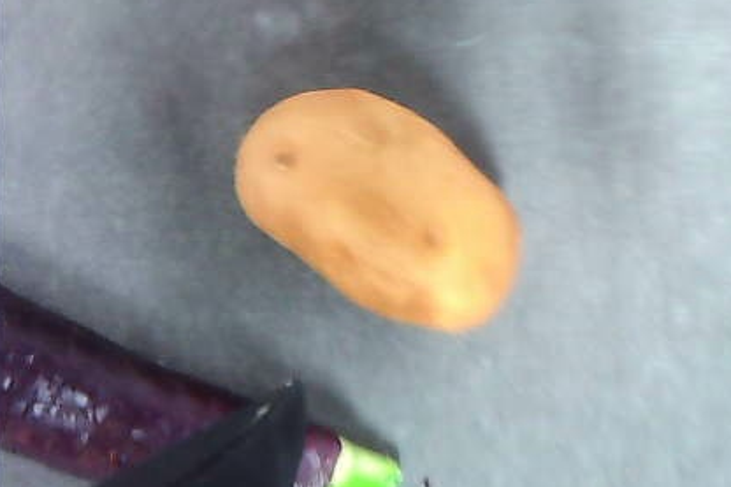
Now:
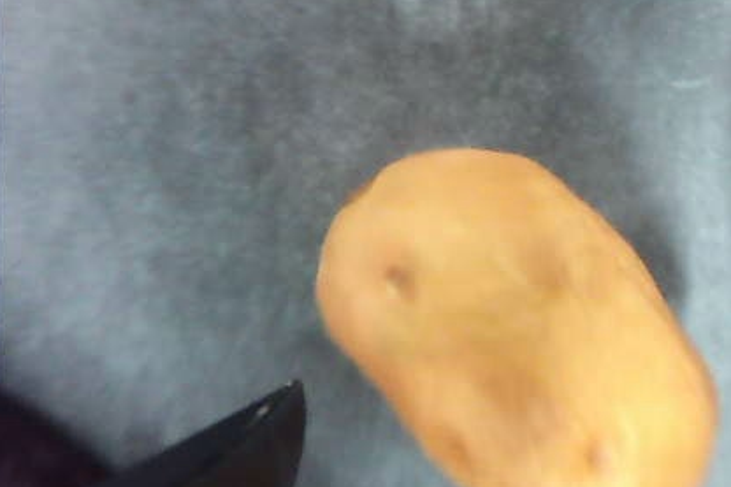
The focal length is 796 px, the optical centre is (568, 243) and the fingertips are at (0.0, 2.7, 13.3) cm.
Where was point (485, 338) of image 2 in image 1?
[344, 176]
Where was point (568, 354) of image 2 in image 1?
[398, 177]
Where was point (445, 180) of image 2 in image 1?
[303, 101]
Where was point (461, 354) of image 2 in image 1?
[331, 189]
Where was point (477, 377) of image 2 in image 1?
[344, 200]
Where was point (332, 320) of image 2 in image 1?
[251, 205]
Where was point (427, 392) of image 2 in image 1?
[316, 219]
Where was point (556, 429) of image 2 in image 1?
[400, 223]
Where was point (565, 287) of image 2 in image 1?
[388, 139]
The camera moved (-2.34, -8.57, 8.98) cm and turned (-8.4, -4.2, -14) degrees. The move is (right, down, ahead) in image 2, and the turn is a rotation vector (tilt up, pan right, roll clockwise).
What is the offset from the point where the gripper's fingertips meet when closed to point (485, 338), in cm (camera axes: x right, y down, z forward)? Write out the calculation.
In image 1: (344, 176)
Lens distortion: small
With the camera's turn undone = (344, 176) rotated by (8.4, 4.2, 14) degrees = (437, 13)
Shift in y = 13 - 338 = -325 px
Pixels from centre = 13 - 243 = -230 px
Depth = (focal length * move down - pixels from centre * move ahead) / shift = (796 * (-8.57) - (-230) * 8.98) / (-325) = (-6821.72 - (-2065.4)) / (-325) = -4756.32 / (-325) = 14.6 cm
Right of the camera = (x - centre x) * depth / focal length = (485 - 568) * 14.6 / 796 = -1.5 cm
Down from the camera = (y - centre y) * depth / focal length = (338 - 243) * 14.6 / 796 = 1.7 cm
Offset = (right, down, depth) - fingertips = (-1.5, 1.7, 14.6) - (0.0, 2.7, 13.3) = (-1.5, -1.0, 1.3) cm
Between the fingers? no
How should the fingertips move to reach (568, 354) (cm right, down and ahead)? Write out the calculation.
In image 1: (398, 177)
Lens distortion: small
With the camera's turn undone = (398, 177) rotated by (8.4, 4.2, 14) degrees = (490, 27)
Shift in y = 27 - 354 = -327 px
Pixels from centre = 27 - 243 = -216 px
Depth = (focal length * move down - pixels from centre * move ahead) / shift = (796 * (-8.57) - (-216) * 8.98) / (-327) = (-6821.72 - (-1939.68)) / (-327) = -4882.04 / (-327) = 14.9 cm
Right of the camera = (x - centre x) * depth / focal length = (568 - 568) * 14.9 / 796 = 0.0 cm
Down from the camera = (y - centre y) * depth / focal length = (354 - 243) * 14.9 / 796 = 2.1 cm
Offset = (right, down, depth) - fingertips = (0.0, 2.1, 14.9) - (0.0, 2.7, 13.3) = (0.0, -0.6, 1.6) cm
Between the fingers? no
